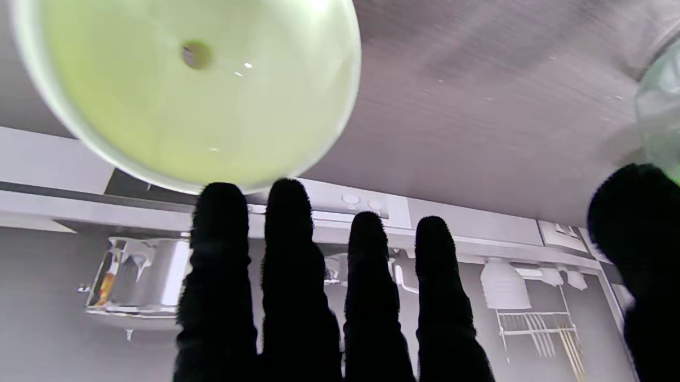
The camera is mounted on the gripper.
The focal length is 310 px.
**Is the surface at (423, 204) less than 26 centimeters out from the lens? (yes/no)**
no

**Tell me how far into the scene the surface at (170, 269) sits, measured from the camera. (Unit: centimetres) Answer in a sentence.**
The estimated depth of the surface at (170, 269) from the camera is 36 centimeters.

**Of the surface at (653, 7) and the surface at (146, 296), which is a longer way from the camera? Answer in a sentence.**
When the surface at (653, 7) and the surface at (146, 296) are compared by camera distance, the farther is the surface at (146, 296).

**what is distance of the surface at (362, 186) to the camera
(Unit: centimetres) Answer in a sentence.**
Seen from the camera, the surface at (362, 186) lies at a depth of 47 centimeters.

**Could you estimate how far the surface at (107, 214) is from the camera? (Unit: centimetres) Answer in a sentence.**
The surface at (107, 214) sits 35 centimeters from the camera.

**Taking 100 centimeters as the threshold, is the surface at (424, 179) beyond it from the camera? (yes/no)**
no

